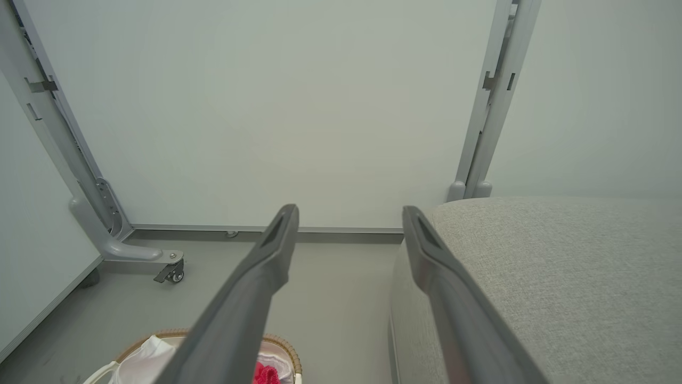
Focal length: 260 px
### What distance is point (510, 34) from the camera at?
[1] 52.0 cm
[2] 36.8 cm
[1] 52.0 cm

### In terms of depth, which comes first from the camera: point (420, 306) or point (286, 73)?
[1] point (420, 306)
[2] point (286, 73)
[1] point (420, 306)

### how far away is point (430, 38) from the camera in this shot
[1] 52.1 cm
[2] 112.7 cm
[1] 52.1 cm

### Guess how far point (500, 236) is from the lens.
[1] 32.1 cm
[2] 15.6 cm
[1] 32.1 cm

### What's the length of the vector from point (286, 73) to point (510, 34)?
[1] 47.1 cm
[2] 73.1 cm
[1] 47.1 cm

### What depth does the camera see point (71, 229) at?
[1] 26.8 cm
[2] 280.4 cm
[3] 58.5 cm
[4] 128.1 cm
[3] 58.5 cm

